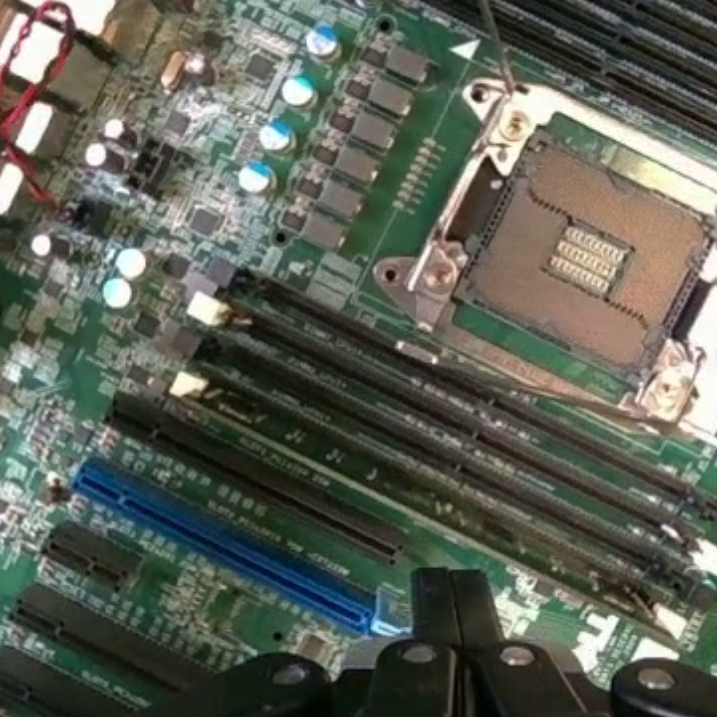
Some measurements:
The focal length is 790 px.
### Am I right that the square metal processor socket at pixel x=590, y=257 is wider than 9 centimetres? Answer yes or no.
no

